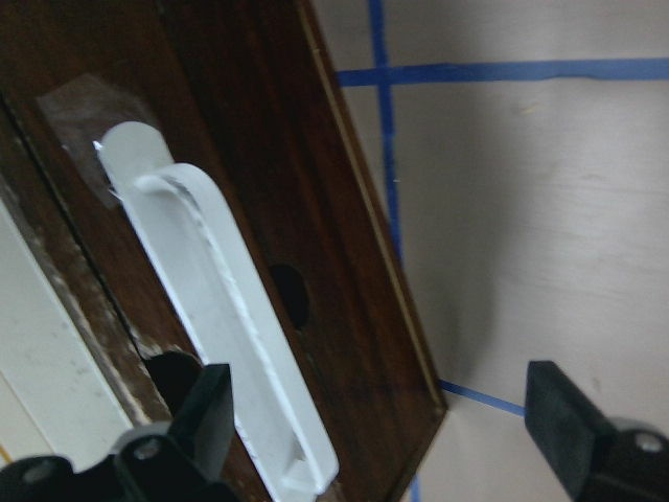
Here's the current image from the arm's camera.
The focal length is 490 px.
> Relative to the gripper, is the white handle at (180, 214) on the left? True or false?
true
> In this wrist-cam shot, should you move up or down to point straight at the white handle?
up
